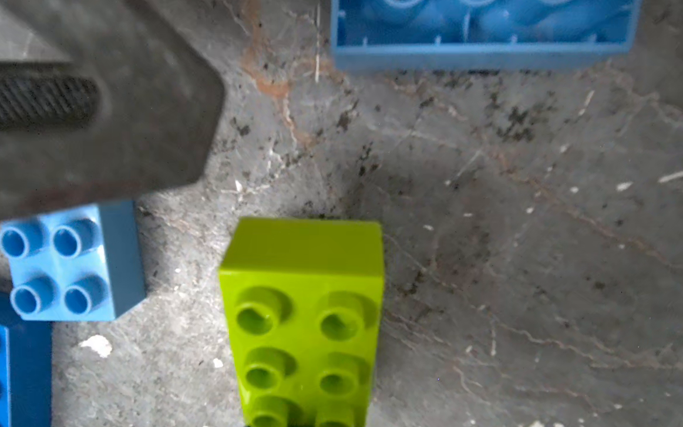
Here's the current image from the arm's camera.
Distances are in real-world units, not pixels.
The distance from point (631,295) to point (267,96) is 0.123 m.
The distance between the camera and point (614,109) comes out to 0.119 m.
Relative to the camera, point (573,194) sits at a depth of 0.122 m.
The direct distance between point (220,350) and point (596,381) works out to 0.125 m.
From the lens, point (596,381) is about 0.130 m away.
